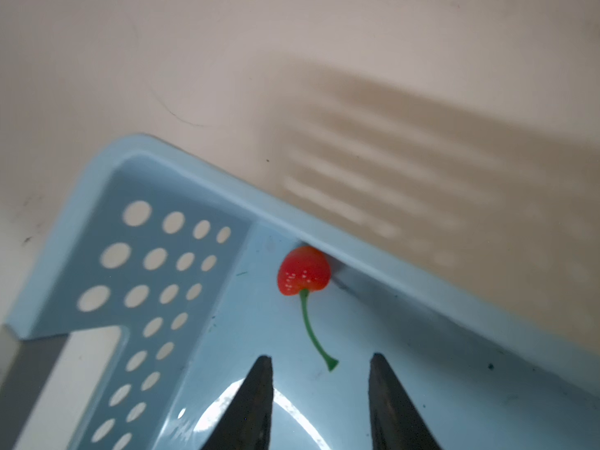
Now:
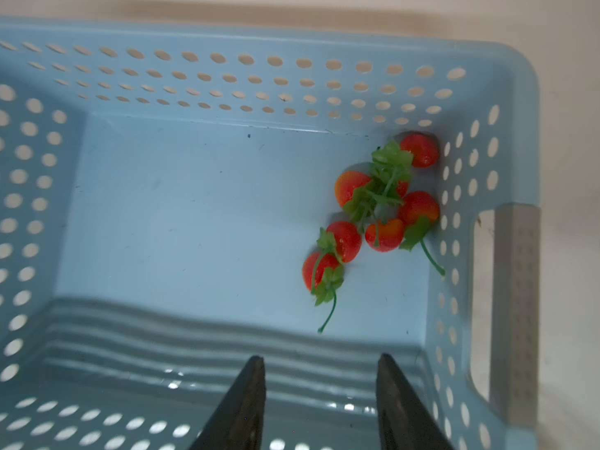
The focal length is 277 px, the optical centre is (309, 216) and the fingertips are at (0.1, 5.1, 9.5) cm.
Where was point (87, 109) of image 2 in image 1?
[254, 218]
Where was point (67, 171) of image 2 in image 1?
[208, 299]
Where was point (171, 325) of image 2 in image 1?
out of view
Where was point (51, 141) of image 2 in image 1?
[203, 267]
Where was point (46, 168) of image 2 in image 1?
[187, 303]
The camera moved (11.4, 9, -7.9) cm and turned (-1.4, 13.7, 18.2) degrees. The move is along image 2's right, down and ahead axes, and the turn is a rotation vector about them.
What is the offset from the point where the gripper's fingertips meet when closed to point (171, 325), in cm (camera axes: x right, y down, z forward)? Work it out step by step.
Match in image 1: out of view, so can't triangulate
Estimated depth ≈ 20.4 cm
Right of the camera ≈ -10.2 cm
Down from the camera ≈ 7.5 cm
From the fingertips = (right, down, depth) - fingertips = (-10.2, 7.5, 20.4) - (0.1, 5.1, 9.5) = (-10.3, 2.4, 10.9) cm
Between the fingers? no
